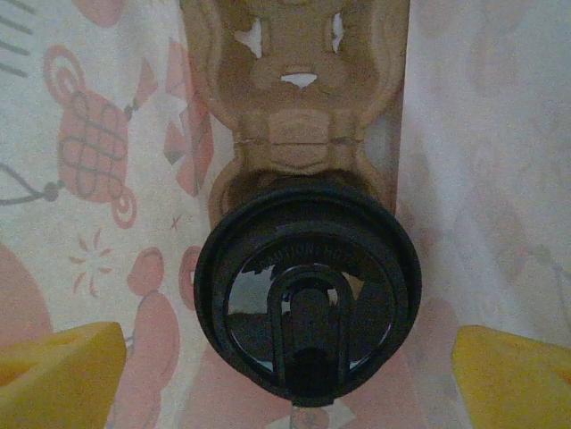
**Pulled directly away from the camera, would the cardboard carrier at [299, 99] lead the way ahead of the lidded coffee cup at [308, 290]?**
yes

**Of the statements the cardboard carrier at [299, 99] is nearer or the lidded coffee cup at [308, 290] is nearer, regarding closeness to the lens, which one is an error?**
the cardboard carrier is nearer

